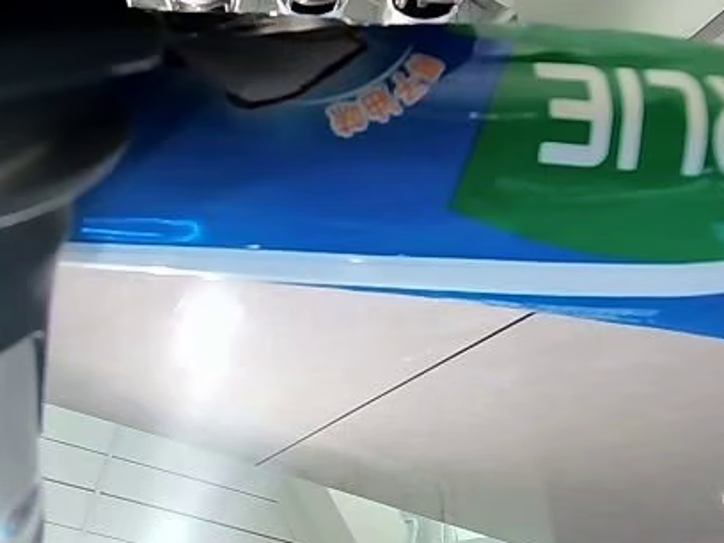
Distance to pixel <318, 304> exceeds distance to pixel <692, 318> by how much? Round it. -> about 61 cm
